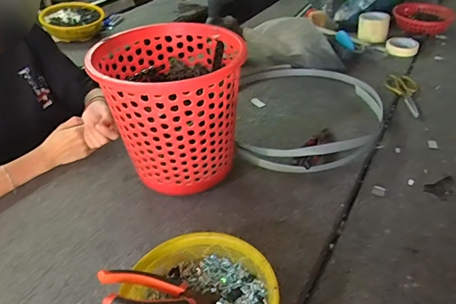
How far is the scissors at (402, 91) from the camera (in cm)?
97.9
